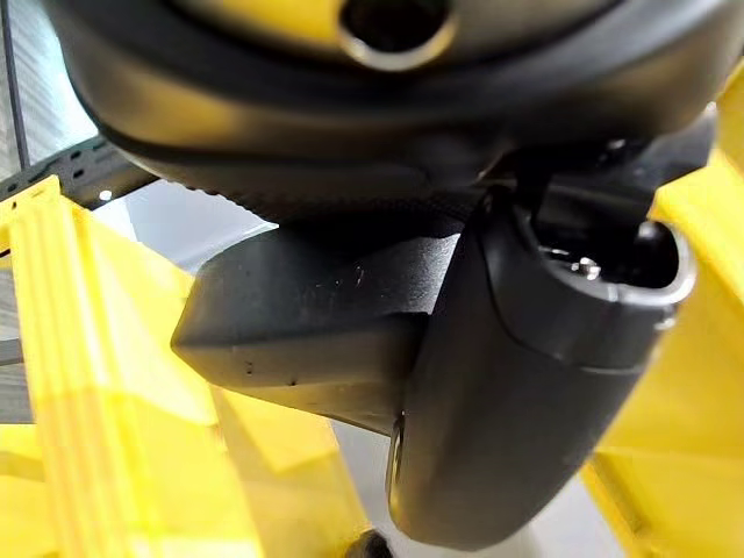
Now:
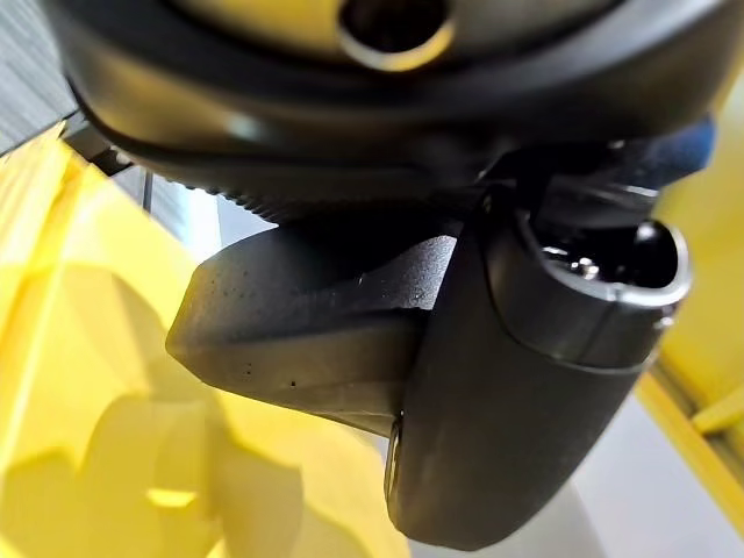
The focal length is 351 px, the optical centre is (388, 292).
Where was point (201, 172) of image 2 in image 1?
on the gripper
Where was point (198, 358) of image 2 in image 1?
on the gripper
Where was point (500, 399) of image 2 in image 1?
on the gripper
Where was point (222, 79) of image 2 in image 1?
on the gripper
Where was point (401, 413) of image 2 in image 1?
on the gripper
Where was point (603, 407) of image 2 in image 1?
on the gripper
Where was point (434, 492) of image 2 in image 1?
on the gripper
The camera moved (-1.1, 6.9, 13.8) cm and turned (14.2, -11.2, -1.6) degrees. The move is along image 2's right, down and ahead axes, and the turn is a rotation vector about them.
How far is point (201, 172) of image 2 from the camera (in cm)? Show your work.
In image 1: it moves with the camera, so can't triangulate
Depth by eye ~ 6.2 cm
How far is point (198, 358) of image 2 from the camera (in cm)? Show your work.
In image 1: it moves with the camera, so can't triangulate
Depth by eye ~ 9.7 cm
